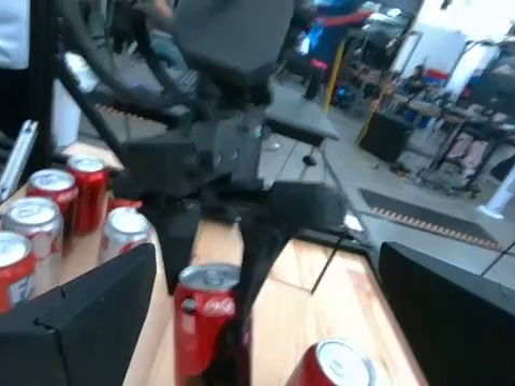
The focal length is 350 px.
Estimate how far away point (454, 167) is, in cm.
446.4
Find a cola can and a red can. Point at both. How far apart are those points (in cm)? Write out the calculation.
Cola can: at (333, 365), depth ~ 29.5 cm
Red can: at (85, 166), depth ~ 53.9 cm
Offset across the image ~ 37.2 cm
Depth offset = 53.9 - 29.5 = 24.4 cm
Distance = sqrt(offset across the image**2 + depth offset**2) = sqrt(37.2**2 + 24.4**2) = 44.5 cm
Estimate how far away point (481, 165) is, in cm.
417.9
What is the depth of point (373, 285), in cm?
71.3
